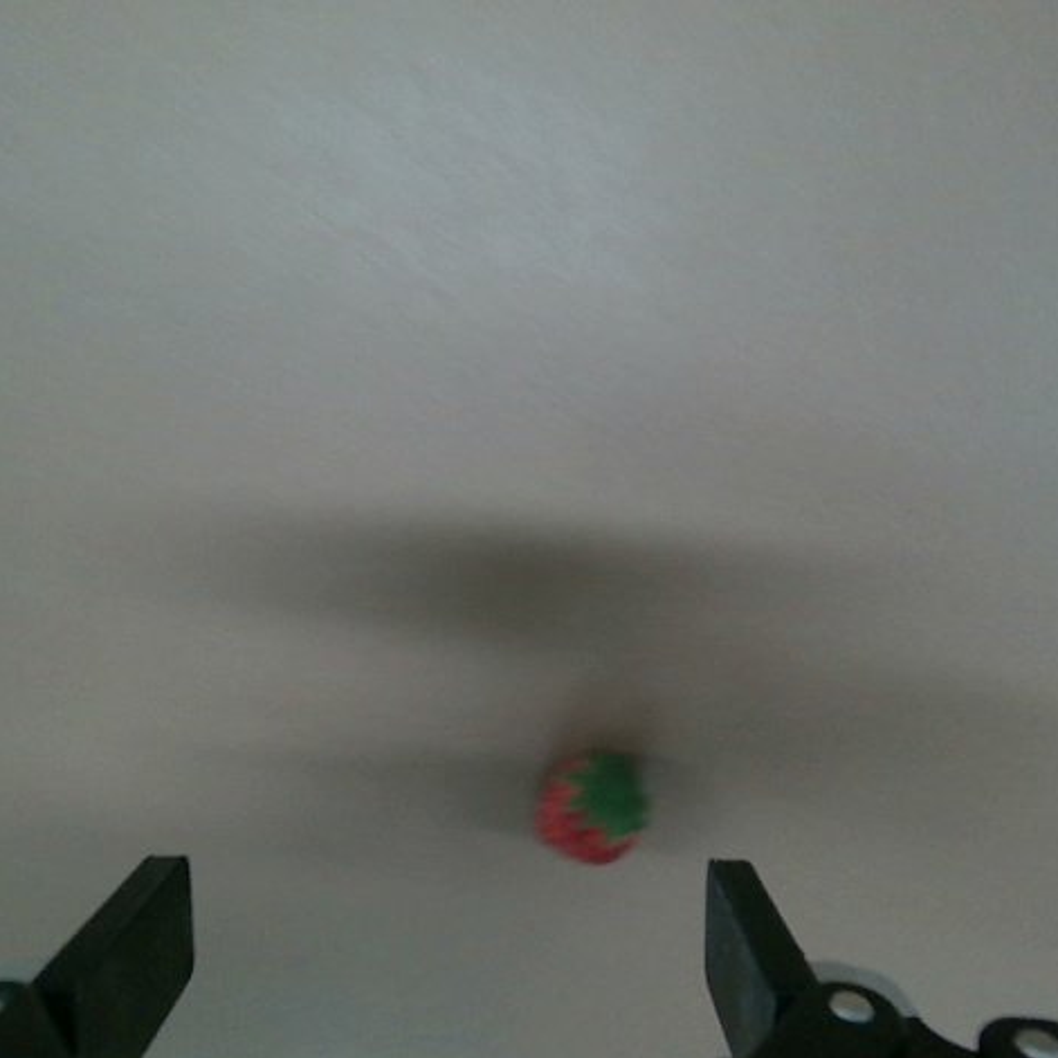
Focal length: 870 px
Q: I'd like the distance from the camera to the small red strawberry. Measure in metres. Digits only.
A: 0.261
Q: 0.043 m of clearance, enough for the small red strawberry?
A: yes
